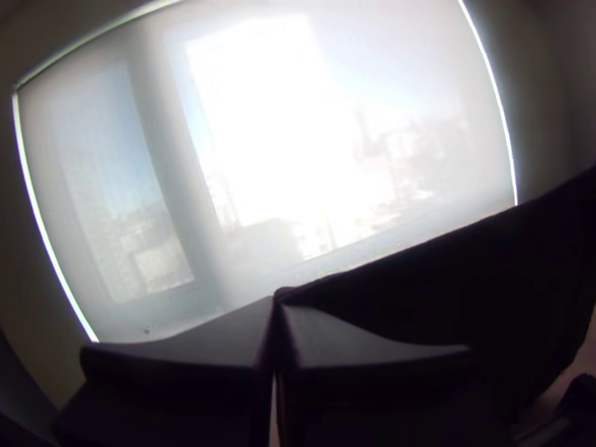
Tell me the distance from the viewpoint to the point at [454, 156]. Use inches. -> 38.3 in from the camera.
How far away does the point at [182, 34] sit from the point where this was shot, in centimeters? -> Roughly 73.8 cm.
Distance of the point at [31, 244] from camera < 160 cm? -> yes
